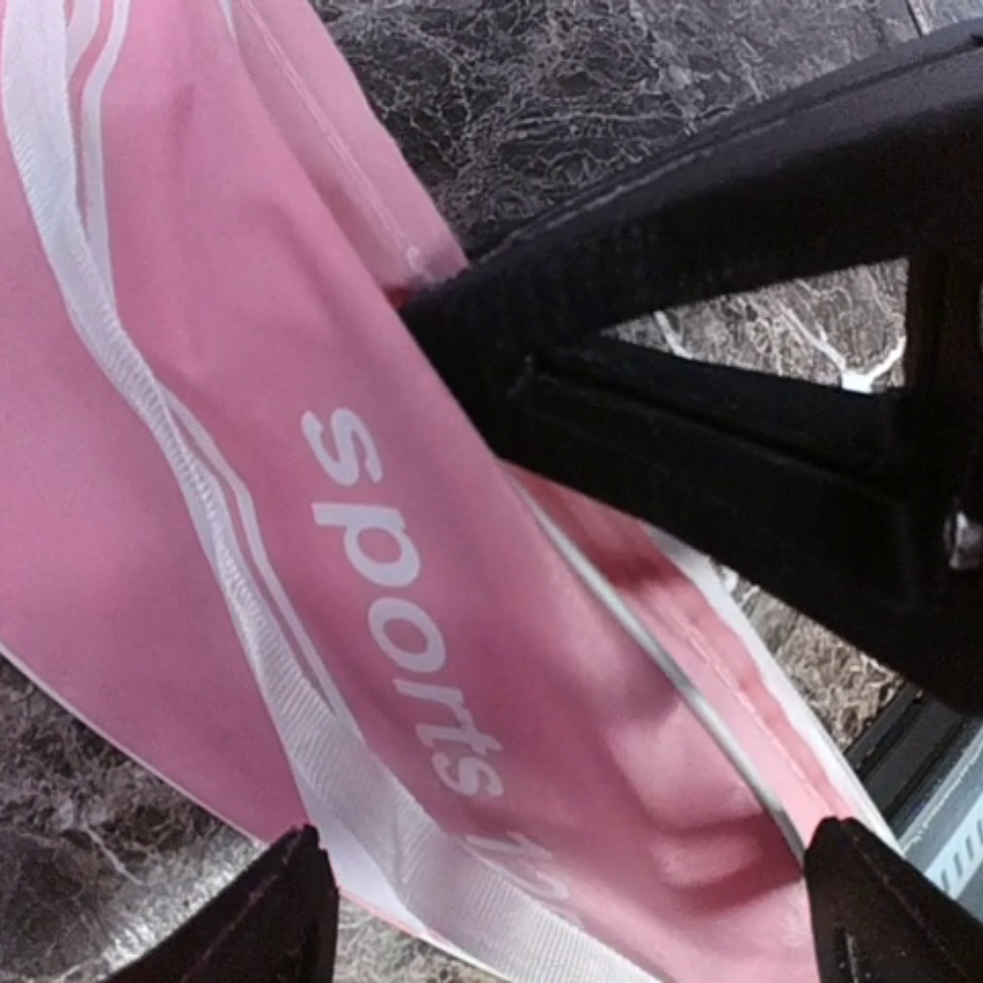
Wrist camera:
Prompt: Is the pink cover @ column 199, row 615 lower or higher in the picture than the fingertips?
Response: Higher

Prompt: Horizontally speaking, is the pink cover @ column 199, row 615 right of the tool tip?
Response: Nope

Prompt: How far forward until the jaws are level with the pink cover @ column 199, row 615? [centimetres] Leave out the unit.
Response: 5.0

